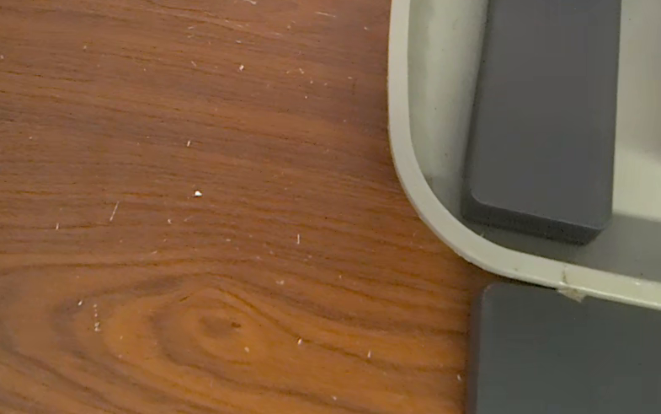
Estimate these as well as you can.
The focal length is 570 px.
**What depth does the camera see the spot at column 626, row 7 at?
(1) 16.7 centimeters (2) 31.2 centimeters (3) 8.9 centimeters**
2

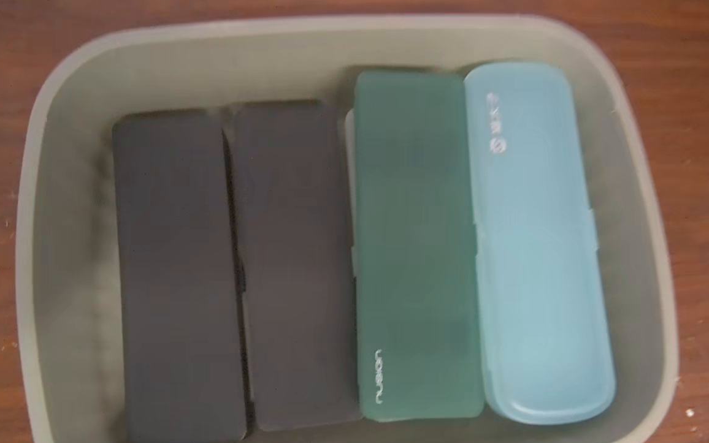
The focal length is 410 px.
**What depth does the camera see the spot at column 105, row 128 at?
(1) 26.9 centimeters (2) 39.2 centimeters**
1

